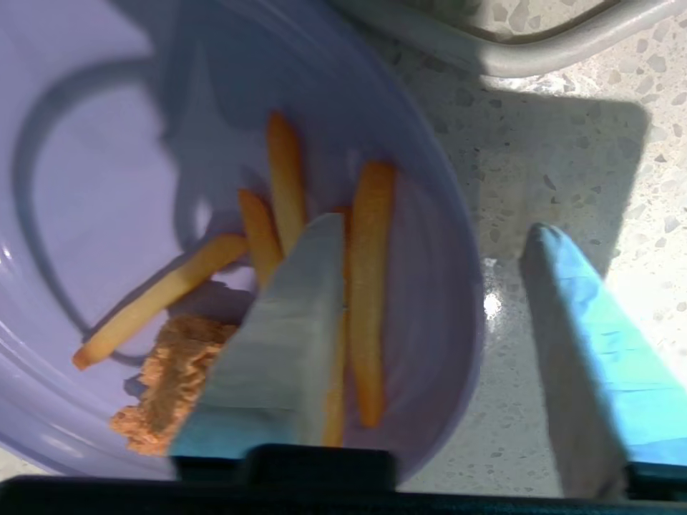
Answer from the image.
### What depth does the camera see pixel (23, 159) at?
The depth is 14.7 cm.

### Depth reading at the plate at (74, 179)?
The plate at (74, 179) sits about 14.7 cm away.

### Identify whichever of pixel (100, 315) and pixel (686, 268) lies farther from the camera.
Pixel (100, 315) lies farther out.

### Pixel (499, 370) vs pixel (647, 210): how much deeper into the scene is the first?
Around 3.7 cm, I think.

